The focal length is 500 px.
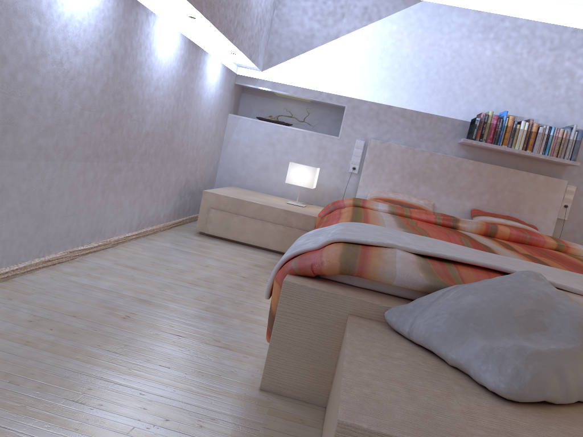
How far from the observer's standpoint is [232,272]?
2.88 metres

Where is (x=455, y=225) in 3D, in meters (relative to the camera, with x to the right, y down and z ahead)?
(1.06, 0.05, 3.27)

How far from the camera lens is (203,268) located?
2829mm

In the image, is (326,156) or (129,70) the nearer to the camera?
(129,70)

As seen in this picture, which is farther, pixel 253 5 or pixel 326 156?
pixel 326 156

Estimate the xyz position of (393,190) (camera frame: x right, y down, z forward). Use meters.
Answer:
(0.87, -0.24, 4.32)

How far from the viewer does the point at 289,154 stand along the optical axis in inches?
178

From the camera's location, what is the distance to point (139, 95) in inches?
110

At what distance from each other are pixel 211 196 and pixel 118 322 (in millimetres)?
1931

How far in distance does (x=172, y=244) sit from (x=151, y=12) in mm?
1376

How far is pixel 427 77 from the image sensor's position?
4.29 meters

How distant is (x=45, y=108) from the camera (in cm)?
203

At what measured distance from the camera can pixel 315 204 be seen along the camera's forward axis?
454 cm

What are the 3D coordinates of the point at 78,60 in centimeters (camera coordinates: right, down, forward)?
(-91, -68, 217)

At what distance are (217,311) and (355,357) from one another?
111 centimetres

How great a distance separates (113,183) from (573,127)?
3.48 m

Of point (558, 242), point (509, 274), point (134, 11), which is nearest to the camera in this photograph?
point (509, 274)

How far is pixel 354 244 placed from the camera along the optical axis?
168 centimetres

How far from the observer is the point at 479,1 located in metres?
4.18

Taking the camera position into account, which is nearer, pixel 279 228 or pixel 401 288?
pixel 401 288

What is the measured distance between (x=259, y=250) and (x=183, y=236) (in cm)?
55

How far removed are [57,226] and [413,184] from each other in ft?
9.57

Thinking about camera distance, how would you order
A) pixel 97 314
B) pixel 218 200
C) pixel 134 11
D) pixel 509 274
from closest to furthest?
pixel 509 274
pixel 97 314
pixel 134 11
pixel 218 200
